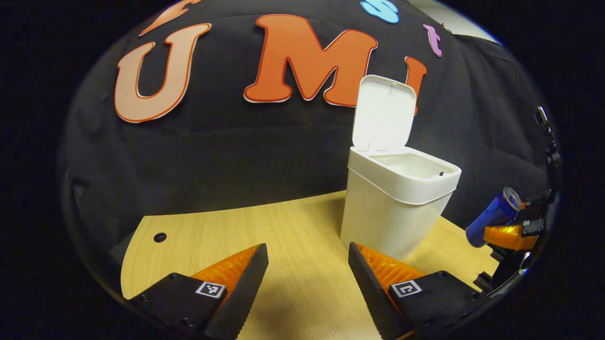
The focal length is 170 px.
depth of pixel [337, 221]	48.8 cm
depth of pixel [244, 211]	50.9 cm
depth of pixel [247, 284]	8.1 cm
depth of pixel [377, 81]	28.1 cm
